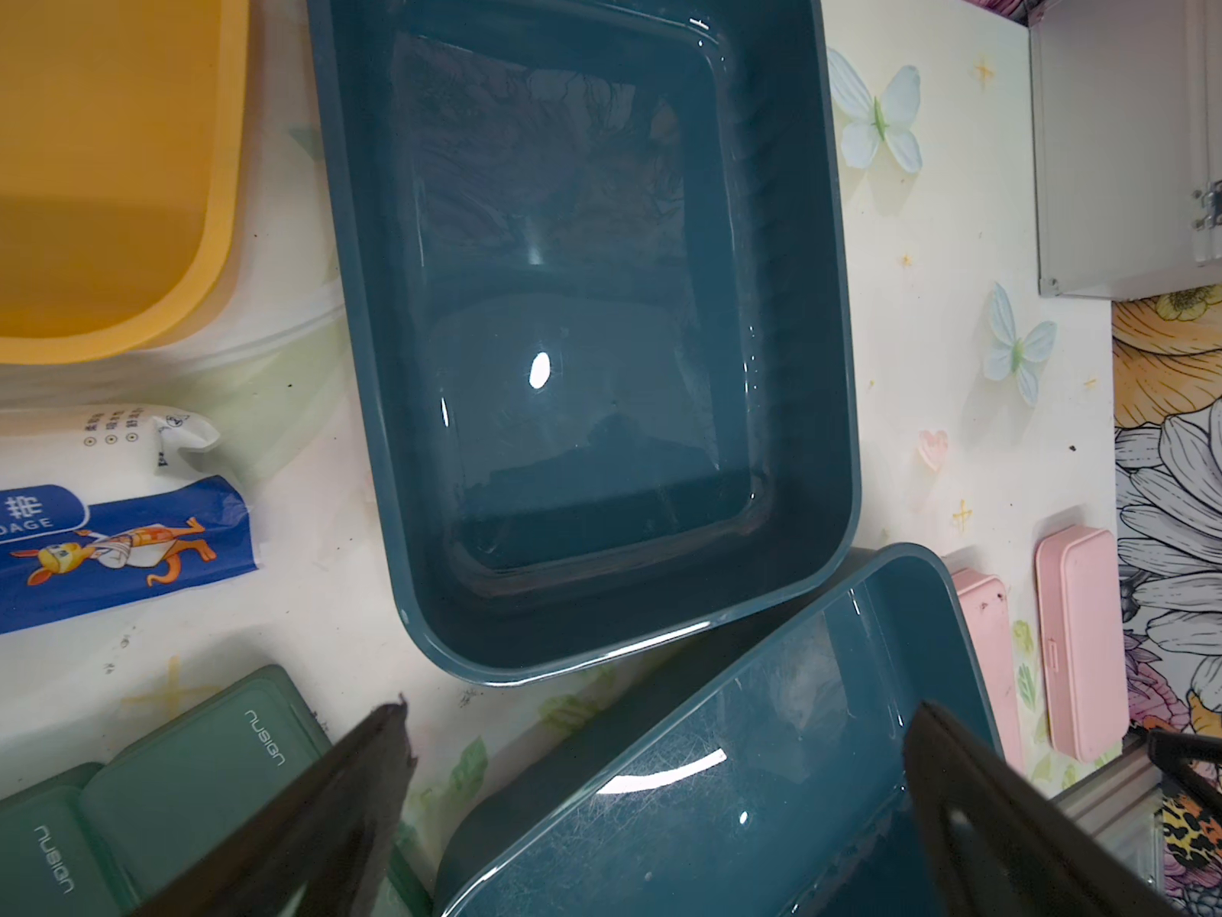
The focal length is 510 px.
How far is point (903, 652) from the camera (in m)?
0.389
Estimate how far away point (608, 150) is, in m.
0.303
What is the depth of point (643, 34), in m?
0.310
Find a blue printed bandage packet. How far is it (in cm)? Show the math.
Location: (92, 513)
Edges: (74, 408), (101, 608)
Size in pixels = √((101 − 74)² + (608 − 408)²) = 202 px
True size ≈ 7.4 cm
Distance = focal length × true size ÷ size in pixels = 510 × 7.4 ÷ 202 = 18.7 cm
